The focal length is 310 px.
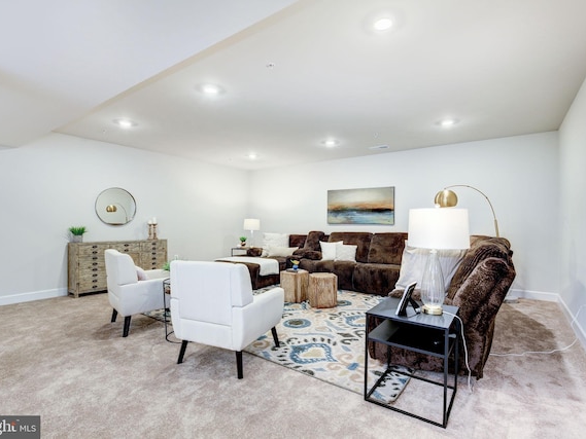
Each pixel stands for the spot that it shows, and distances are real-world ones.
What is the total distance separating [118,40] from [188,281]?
1.64m

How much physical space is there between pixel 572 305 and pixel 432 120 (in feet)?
8.76

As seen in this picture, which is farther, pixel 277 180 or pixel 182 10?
pixel 277 180

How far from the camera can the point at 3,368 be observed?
8.00 ft

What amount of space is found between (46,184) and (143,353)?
351 centimetres

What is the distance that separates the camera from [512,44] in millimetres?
2255

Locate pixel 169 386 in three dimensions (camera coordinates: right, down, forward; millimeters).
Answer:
(-862, 1166, 2158)

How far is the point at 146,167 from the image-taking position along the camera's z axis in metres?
5.78

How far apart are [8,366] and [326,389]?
8.24ft

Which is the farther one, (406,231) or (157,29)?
(406,231)

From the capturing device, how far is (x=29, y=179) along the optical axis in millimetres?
4501

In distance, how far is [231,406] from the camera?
1.91 m

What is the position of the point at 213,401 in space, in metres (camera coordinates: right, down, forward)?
(-0.50, 1.16, 1.97)

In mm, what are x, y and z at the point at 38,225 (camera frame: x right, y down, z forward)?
(-3734, 89, 4574)

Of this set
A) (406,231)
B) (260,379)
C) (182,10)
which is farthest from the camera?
(406,231)

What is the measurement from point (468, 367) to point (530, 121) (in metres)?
3.57

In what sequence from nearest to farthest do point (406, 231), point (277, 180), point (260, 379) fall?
point (260, 379) → point (406, 231) → point (277, 180)

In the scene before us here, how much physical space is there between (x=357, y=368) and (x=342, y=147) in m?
3.94

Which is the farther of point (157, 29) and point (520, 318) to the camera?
point (520, 318)

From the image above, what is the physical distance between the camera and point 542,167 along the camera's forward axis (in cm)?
449

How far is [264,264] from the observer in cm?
519

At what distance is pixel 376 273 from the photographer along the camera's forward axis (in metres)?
4.80

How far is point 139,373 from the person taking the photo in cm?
234
